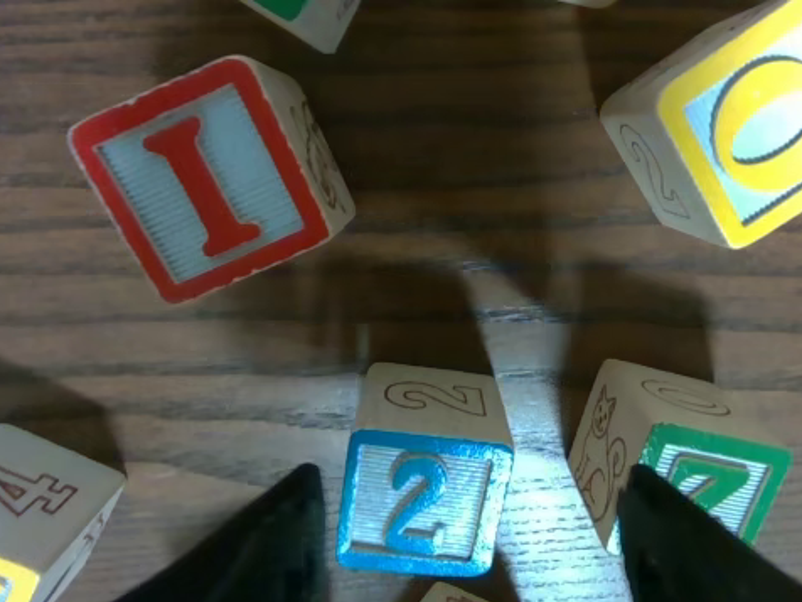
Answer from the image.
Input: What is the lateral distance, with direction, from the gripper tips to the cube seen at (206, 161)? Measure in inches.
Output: left: 1.5 in
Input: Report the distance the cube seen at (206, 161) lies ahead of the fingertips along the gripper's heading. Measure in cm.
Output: ~1.0 cm
